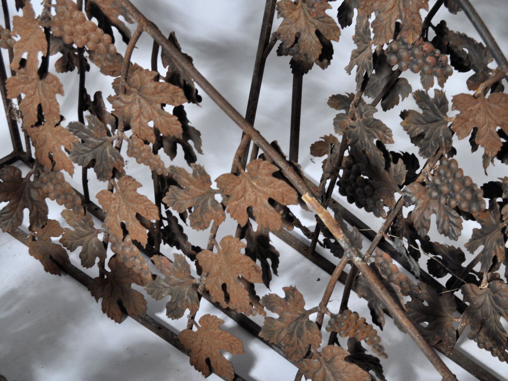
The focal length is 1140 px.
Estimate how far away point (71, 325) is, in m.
1.358
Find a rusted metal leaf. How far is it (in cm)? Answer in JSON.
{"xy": [491, 316], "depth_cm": 119.4}
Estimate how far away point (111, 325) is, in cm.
136.3
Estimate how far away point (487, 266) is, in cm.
116.5
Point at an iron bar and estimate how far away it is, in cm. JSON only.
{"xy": [295, 116], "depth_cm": 143.6}
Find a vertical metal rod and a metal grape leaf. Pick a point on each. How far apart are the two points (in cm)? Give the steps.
Vertical metal rod: pixel (154, 152), depth ≈ 122.2 cm
Metal grape leaf: pixel (257, 194), depth ≈ 110.6 cm
Difference across the image ≈ 12.2 cm
Depth difference = 122.2 - 110.6 = 11.6 cm
Straight-line distance = sqrt(difference across the image^2 + depth difference^2) = sqrt(12.2^2 + 11.6^2) = 16.8 cm
